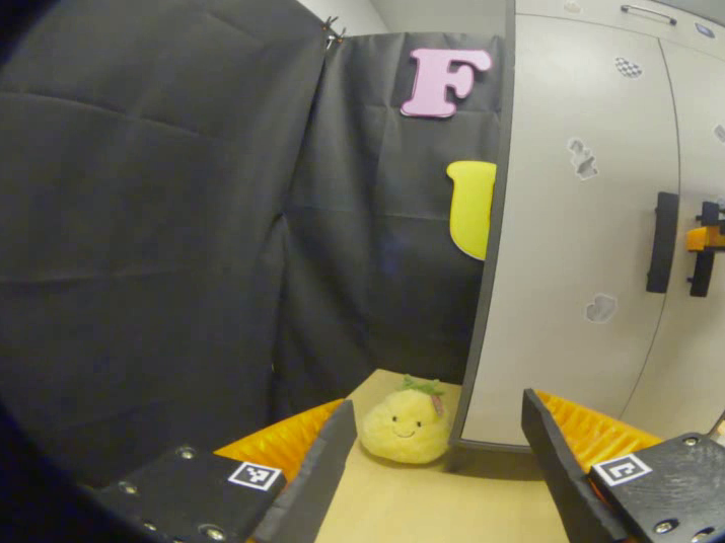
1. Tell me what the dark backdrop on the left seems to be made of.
It seems to be made of black fabric.
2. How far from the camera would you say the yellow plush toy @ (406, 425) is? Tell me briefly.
Along the camera's viewing axis, the yellow plush toy @ (406, 425) is 580 millimetres out.
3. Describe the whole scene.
A two-fingered gripper with orange and black fingers reaches toward a yellow smiling plush toy on a light wooden surface. Black fabric hangs behind it, with a pink letter F and a yellow letter shape on it, and a pale cabinet with black handles and a few stickers stands on the right.
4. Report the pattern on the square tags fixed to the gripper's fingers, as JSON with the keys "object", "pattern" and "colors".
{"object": "square tags on the gripper fingers", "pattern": "blocky fiducial marker", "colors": ["black", "white"]}
